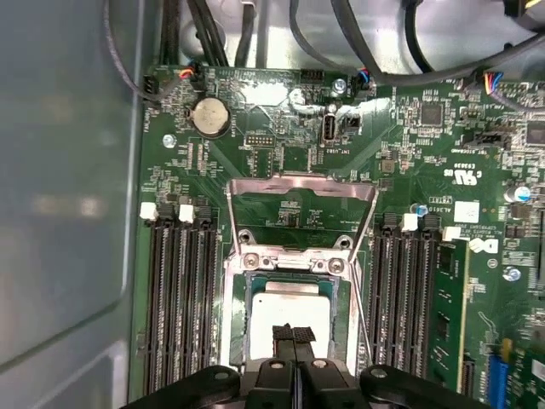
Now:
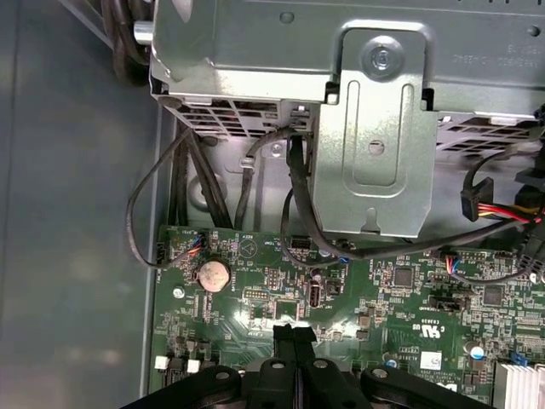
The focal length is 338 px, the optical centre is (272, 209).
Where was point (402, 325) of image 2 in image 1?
[432, 170]
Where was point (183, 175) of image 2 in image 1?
[174, 18]
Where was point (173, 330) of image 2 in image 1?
[163, 186]
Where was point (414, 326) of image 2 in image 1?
[446, 172]
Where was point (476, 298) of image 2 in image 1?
[517, 137]
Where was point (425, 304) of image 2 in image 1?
[458, 146]
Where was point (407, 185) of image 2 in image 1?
out of view
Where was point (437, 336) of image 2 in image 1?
[473, 182]
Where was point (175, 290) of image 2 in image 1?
[166, 139]
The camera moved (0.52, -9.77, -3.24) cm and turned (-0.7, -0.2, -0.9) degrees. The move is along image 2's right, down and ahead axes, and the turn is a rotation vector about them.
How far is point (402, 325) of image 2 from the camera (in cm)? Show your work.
Same point in image 1: (432, 170)
Lens distortion: small
Corrected for the turn = (432, 170) rotated by (0.7, 0.2, 0.9) degrees = (434, 168)
Parallax in y = 168 - 325 = -157 px
Pixels from centre = 168 - 209 = -41 px
Depth = (focal length · move down - pixels from centre · move ahead) / parallax = (338 · (-9.77) - (-41) · (-3.24)) / (-157) = (-3302.26 - 132.84) / (-157) = -3435.1 / (-157) = 21.9 cm
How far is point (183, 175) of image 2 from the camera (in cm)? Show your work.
Same point in image 1: (174, 18)
Lens distortion: small
Corrected for the turn = (174, 18) rotated by (0.7, 0.2, 0.9) degrees = (178, 11)
Parallax in y = 11 - 175 = -164 px
Pixels from centre = 11 - 209 = -198 px
Depth = (focal length · move down - pixels from centre · move ahead) / parallax = (338 · (-9.77) - (-198) · (-3.24)) / (-164) = (-3302.26 - 641.52) / (-164) = -3943.78 / (-164) = 24.0 cm
